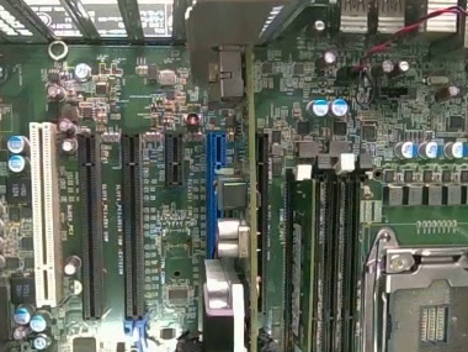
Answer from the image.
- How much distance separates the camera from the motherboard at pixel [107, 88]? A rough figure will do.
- 9 inches
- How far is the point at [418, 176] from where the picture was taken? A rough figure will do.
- 10 inches
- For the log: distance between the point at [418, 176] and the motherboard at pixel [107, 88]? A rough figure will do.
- 6 inches
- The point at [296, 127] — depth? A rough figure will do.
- 10 inches
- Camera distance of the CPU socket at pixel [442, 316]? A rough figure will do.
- 10 inches
